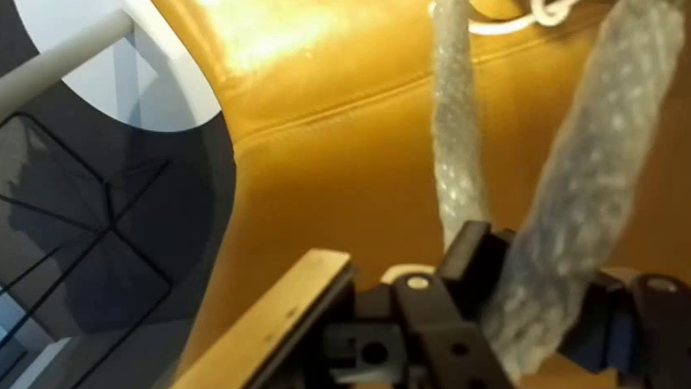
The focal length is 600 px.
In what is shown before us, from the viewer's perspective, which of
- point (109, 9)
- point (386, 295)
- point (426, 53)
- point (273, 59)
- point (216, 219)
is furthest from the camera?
point (216, 219)

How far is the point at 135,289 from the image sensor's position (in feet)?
6.684

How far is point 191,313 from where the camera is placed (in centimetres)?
200.8

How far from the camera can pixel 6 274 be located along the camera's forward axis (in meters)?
2.277

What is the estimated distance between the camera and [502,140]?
344 millimetres

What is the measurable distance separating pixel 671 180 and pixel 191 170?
1494 mm

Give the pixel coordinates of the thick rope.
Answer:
(590,154)

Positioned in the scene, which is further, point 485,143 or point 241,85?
point 241,85

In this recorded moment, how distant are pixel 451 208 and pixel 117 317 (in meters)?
2.208

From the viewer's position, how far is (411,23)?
415mm

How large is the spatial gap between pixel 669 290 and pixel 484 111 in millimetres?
267

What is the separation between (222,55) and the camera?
1.586 ft

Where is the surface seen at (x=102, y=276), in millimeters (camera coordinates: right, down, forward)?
(-806, 274, 2064)

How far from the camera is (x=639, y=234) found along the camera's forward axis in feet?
0.787

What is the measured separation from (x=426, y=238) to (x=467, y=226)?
0.563 feet

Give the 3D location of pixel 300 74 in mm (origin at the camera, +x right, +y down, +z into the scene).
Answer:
(-34, -91, 460)

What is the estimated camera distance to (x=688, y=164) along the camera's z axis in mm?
247

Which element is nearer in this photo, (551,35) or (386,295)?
(386,295)
